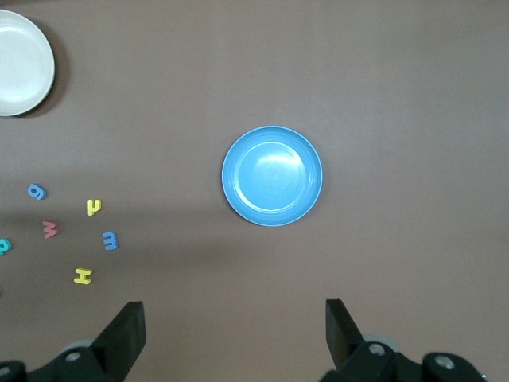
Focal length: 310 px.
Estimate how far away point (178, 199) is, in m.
0.630
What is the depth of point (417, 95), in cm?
61.0
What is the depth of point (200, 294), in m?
0.645
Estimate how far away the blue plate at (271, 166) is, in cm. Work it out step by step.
Real span ~ 19.6 cm
Edge pixels: (236, 211), (307, 140)
Span in pixels = sqrt((307 - 236)**2 + (211 - 140)**2) = 100 px
Distance from the camera = focal length * real span / span in pixels = 310 * 19.6 / 100 = 60.8 cm
